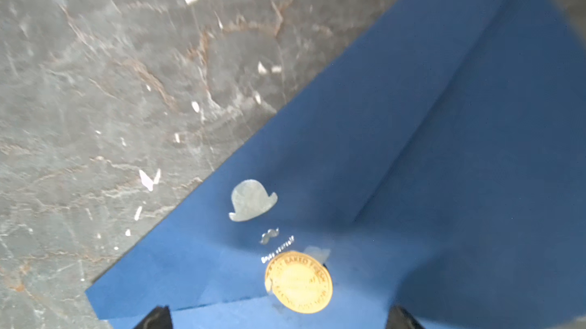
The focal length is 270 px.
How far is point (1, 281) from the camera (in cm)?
17.5
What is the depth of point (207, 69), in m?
0.107
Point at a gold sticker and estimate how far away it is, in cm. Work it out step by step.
Location: (298, 282)
Opposite edges: (272, 259), (327, 304)
Size in the image = √((327 - 272)² + (304 - 259)²) = 71 px
Actual size ≈ 2.8 cm
Depth = focal length · actual size / size in the image = 270 · 2.8 / 71 = 10.6 cm
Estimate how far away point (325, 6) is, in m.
0.090
